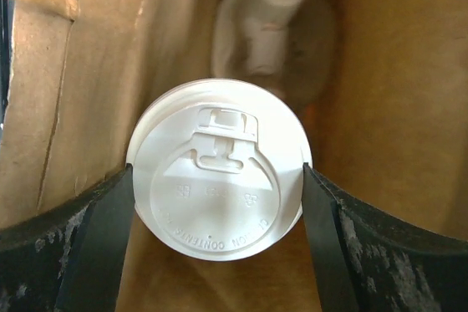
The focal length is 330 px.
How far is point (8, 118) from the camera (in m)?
0.089
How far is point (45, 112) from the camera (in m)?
0.095
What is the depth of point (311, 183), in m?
0.126
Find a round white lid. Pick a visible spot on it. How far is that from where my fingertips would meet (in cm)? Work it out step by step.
Where the fingertips would meet: at (218, 174), depth ≈ 14.9 cm
Round white lid: at (219, 150), depth ≈ 14.4 cm
Forward = object depth - fingertip depth = 14.4 - 14.9 = -0.5 cm
Right of the fingertips ≈ 0.1 cm
Down from the fingertips ≈ -1.1 cm
Straight-line distance = √(forward² + right² + down²) = √((-0.5)² + 0.1² + (-1.1)²) = 1.2 cm
